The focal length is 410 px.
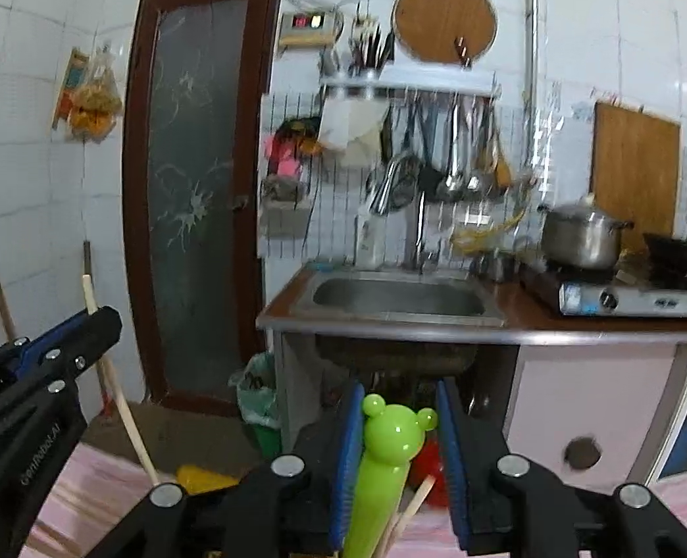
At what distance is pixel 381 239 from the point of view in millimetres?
1374

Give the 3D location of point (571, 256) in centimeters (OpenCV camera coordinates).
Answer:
(61.5, -6.4, 97.7)

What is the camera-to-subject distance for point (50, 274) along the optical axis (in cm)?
135.6

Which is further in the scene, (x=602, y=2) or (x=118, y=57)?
(x=118, y=57)

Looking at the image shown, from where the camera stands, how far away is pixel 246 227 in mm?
1479

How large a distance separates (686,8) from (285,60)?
1767mm

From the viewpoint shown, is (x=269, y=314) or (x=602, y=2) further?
(x=602, y=2)

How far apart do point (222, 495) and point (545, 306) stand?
1.101 meters

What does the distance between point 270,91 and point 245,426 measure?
4.434 ft

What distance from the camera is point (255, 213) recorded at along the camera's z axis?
1460 millimetres

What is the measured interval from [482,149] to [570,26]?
65.2cm

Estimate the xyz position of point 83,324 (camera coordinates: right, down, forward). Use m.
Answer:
(-0.113, 0.019, 0.148)

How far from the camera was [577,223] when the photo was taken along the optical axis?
0.950 meters

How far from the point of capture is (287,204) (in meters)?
1.259

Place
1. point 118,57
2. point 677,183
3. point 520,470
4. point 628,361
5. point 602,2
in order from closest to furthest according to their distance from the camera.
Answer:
1. point 520,470
2. point 628,361
3. point 602,2
4. point 677,183
5. point 118,57

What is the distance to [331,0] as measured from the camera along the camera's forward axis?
1.213 meters

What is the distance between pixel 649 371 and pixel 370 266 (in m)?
0.964

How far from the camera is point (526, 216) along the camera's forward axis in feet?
4.283

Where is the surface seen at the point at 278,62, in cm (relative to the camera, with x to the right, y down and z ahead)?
(-25.6, -77.0, 130.0)

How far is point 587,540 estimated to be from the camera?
0.178ft

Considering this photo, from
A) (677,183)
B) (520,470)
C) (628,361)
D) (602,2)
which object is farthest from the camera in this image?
(677,183)

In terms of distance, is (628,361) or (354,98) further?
(354,98)

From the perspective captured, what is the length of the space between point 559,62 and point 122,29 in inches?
70.10
